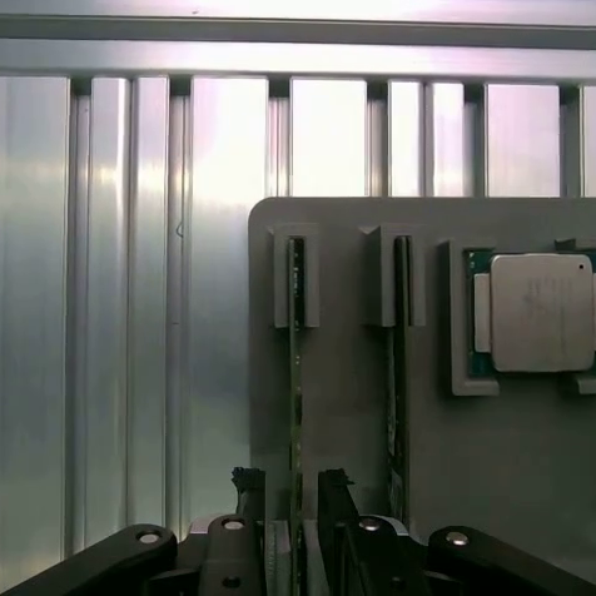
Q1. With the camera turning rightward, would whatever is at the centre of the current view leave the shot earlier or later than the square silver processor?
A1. Earlier

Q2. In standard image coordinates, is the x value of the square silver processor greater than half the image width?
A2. Yes

